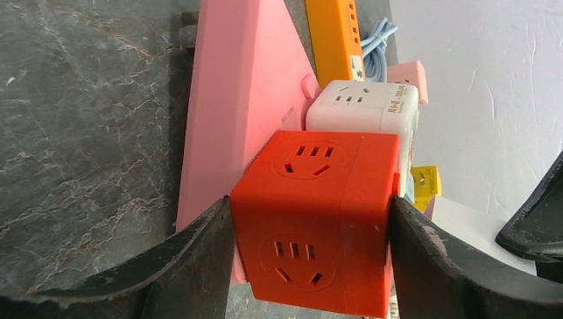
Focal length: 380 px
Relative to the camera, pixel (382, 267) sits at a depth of 13.3 cm.
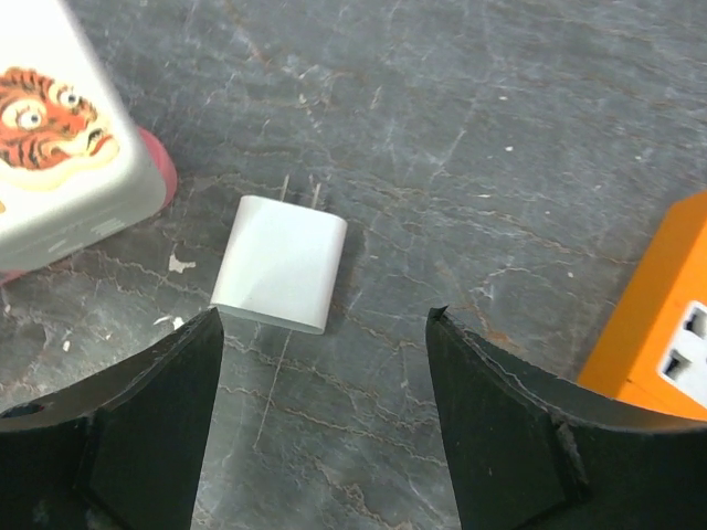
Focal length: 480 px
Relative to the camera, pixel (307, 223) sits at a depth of 17.3 cm.
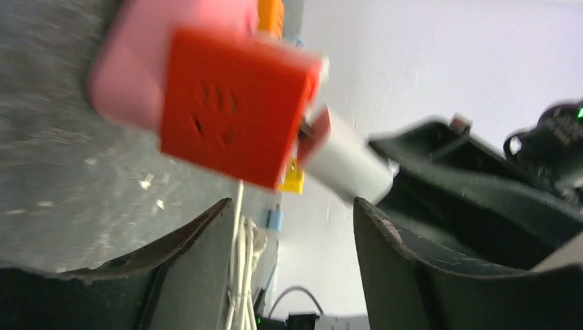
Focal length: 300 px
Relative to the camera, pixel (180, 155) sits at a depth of 13.3 cm.
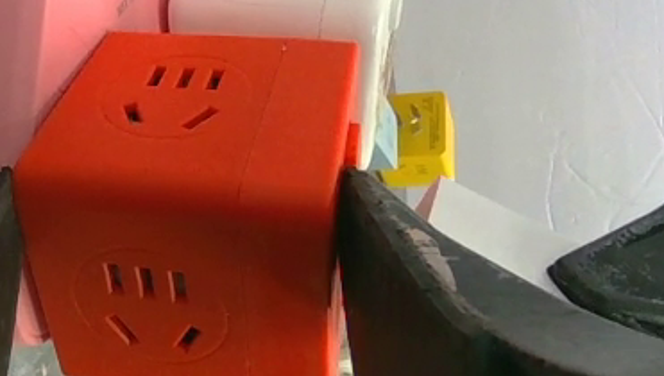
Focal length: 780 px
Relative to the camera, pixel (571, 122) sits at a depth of 79.5 cm.
